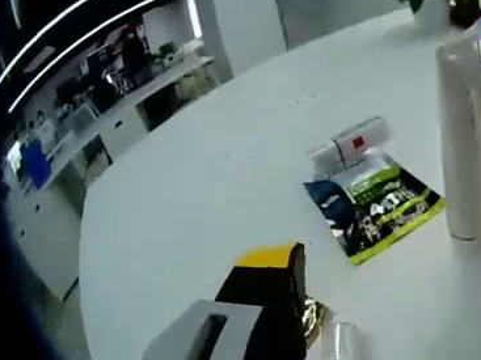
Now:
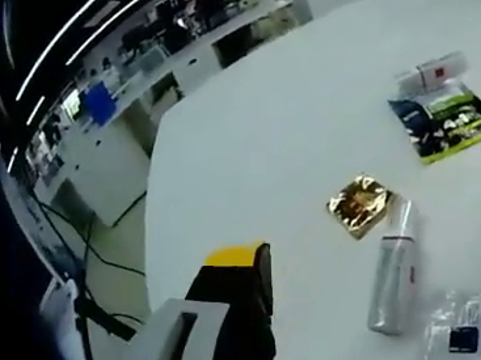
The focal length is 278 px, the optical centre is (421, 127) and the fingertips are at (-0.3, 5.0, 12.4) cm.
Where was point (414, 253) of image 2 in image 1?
out of view
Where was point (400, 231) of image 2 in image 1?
out of view
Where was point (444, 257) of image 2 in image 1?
out of view
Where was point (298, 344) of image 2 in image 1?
out of view
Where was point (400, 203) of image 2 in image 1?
[333, 324]
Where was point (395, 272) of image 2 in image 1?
out of view
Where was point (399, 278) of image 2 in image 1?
out of view
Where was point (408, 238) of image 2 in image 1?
out of view
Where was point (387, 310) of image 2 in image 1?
out of view
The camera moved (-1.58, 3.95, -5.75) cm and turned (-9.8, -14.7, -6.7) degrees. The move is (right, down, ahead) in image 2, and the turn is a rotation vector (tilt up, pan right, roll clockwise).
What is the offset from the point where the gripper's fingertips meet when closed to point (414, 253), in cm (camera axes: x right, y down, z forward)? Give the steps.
Same point in image 1: out of view, so can't triangulate
Estimated depth ≈ 23.3 cm
Right of the camera ≈ -0.6 cm
Down from the camera ≈ 11.3 cm
Offset = (right, down, depth) − fingertips = (-0.6, 11.3, 23.3) − (-0.3, 5.0, 12.4) = (-0.3, 6.3, 10.9) cm
If I closed now, would that point be between the fingertips? no
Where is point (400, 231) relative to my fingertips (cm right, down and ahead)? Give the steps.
Same point in image 1: out of view, so can't triangulate
Estimated depth ≈ 22.4 cm
Right of the camera ≈ -1.8 cm
Down from the camera ≈ 8.8 cm
Offset = (right, down, depth) − fingertips = (-1.8, 8.8, 22.4) − (-0.3, 5.0, 12.4) = (-1.5, 3.8, 10.0) cm
If I closed now, would that point be between the fingertips? no
